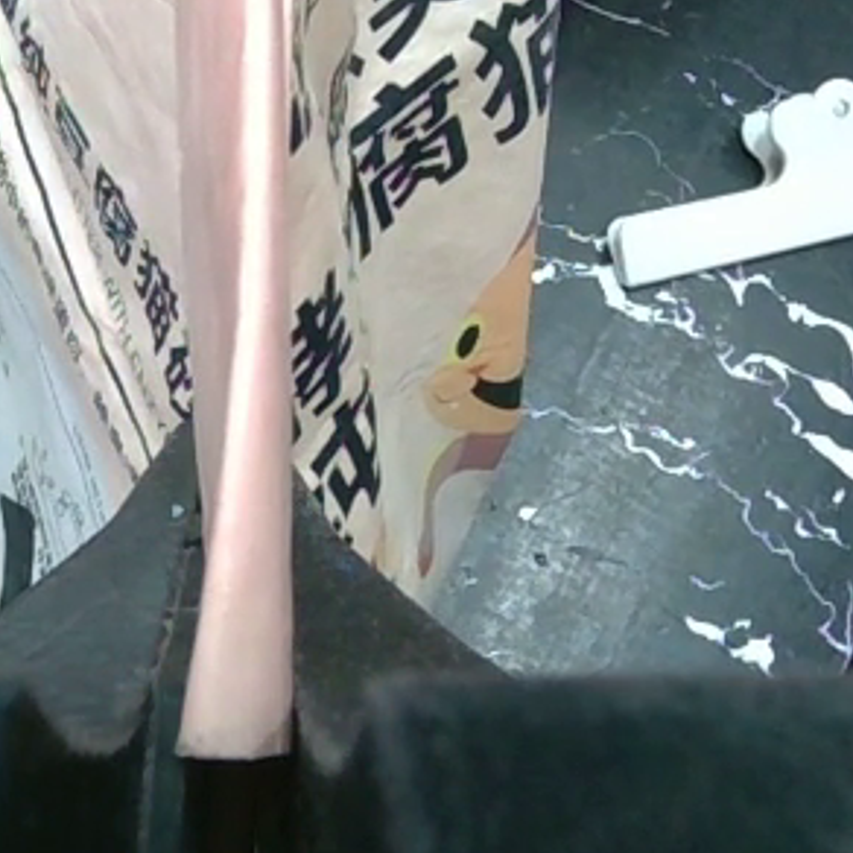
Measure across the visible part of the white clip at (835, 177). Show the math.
True size: about 4.4 cm
Edge pixels: (817, 93), (849, 235)
Size in the image = sqrt((849 - 817)^2 + (235 - 93)^2) = 146 px
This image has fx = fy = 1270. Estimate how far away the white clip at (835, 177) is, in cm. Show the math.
Distance from the camera = focal length * true size / size in the image = 1270 * 4.4 / 146 = 38.3 cm
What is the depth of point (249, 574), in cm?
9.0
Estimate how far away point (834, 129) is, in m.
0.374
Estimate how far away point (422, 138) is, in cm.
19.8
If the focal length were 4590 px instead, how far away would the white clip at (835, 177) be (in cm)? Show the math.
Distance from the camera = focal length * true size / size in the image = 4590 * 4.4 / 146 = 138.3 cm
